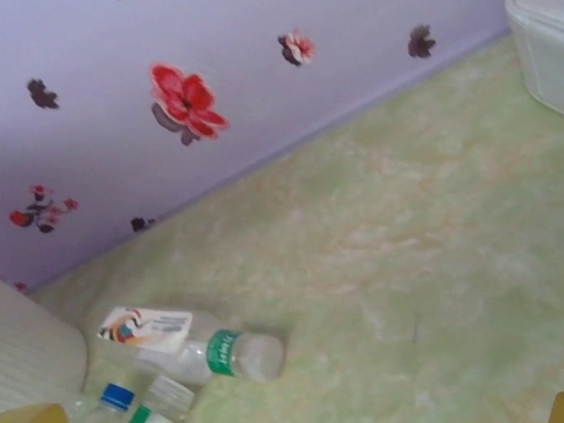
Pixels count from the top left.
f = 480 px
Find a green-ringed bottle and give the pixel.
(191,346)
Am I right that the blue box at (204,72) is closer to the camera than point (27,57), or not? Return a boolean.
This photo doesn't show any blue box.
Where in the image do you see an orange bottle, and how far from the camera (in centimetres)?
There isn't an orange bottle in this view.
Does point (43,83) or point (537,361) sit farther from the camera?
It's point (43,83).
